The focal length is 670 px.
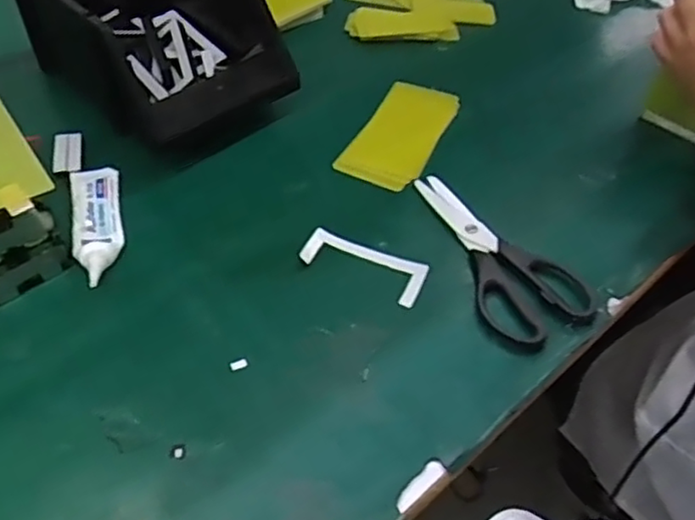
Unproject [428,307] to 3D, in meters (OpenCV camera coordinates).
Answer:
(0.060, 0.036, 0.498)

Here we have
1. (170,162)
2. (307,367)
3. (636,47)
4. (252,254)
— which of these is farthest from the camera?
(636,47)

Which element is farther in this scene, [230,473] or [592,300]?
[592,300]

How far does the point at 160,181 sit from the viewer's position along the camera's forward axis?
57.3 cm

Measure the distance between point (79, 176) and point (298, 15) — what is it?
0.318 meters

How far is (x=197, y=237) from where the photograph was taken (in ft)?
1.734

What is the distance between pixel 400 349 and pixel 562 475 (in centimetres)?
66.0

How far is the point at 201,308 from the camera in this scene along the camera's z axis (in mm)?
487

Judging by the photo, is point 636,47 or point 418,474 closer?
point 418,474

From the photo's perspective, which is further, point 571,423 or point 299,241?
point 571,423

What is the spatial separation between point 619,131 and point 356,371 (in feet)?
1.187

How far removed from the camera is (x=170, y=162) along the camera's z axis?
58.9 cm

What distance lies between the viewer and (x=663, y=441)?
67.1 cm

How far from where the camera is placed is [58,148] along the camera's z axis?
1.963 feet

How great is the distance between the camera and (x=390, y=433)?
1.424 feet

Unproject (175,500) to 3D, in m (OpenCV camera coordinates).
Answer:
(-0.104, 0.145, 0.407)

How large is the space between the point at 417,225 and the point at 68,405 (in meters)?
0.292

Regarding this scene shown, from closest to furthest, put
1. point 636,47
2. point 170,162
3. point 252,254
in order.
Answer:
point 252,254
point 170,162
point 636,47

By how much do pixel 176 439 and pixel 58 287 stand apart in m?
0.158

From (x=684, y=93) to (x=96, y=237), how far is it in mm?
520

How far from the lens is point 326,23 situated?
807 millimetres

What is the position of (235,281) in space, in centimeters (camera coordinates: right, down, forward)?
(-8.4, 1.6, 50.3)

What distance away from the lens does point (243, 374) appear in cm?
46.0
